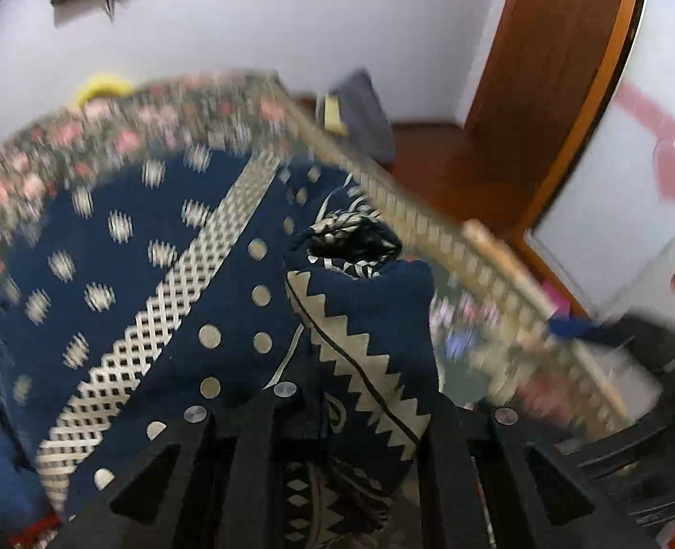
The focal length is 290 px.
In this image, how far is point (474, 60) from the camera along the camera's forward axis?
1.387 meters

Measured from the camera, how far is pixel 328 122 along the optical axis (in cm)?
118.1

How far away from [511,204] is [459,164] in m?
0.398

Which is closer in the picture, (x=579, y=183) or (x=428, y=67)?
(x=579, y=183)

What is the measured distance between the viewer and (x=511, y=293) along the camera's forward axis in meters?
0.246

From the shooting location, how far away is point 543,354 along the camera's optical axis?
19.7cm

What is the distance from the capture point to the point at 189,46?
0.770 m

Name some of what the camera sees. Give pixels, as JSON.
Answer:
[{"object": "floral bed cover", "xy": [113, 135]}]

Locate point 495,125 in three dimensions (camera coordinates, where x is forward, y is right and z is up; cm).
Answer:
(148.8, 99.7, 93.9)

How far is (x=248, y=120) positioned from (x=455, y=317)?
403 mm

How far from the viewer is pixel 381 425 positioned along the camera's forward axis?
0.247 ft

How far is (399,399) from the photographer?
0.248 feet

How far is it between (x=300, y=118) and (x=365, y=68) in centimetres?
109.5

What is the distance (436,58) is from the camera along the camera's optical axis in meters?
1.299

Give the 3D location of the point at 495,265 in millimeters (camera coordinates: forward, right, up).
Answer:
(275, 165, 8)

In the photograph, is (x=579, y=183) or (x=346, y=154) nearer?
(x=346, y=154)

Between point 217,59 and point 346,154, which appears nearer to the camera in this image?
point 346,154

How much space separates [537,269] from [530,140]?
874 mm
